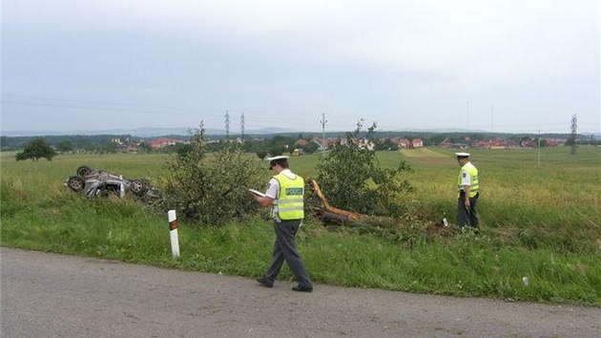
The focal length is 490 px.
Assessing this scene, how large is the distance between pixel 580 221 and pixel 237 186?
6645mm

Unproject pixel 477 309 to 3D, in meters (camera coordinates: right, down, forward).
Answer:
(1.86, 1.48, 5.16)

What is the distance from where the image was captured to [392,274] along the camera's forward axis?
622cm

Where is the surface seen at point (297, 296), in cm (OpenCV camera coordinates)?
(-4, 147, 567)

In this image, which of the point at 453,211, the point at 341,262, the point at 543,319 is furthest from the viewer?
the point at 453,211

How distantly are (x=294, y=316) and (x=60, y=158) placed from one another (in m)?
60.3

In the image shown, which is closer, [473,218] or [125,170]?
[473,218]

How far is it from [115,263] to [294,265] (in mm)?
2975

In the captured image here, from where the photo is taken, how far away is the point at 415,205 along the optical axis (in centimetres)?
1221

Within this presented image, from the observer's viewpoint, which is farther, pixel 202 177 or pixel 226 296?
pixel 202 177

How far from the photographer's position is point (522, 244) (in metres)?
8.77

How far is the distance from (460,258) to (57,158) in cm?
6066

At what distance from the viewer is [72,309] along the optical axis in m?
5.11

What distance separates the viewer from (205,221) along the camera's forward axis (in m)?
9.57

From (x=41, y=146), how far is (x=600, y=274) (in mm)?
63491

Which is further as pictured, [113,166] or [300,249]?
[113,166]

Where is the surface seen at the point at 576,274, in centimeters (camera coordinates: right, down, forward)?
(333, 127, 591)

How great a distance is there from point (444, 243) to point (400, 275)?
2.11 m

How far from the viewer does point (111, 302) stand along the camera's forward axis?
212 inches

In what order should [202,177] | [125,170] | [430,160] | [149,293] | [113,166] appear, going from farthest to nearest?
1. [430,160]
2. [113,166]
3. [125,170]
4. [202,177]
5. [149,293]

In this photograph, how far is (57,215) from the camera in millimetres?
10688

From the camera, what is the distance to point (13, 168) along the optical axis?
118 feet

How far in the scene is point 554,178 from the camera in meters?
22.2
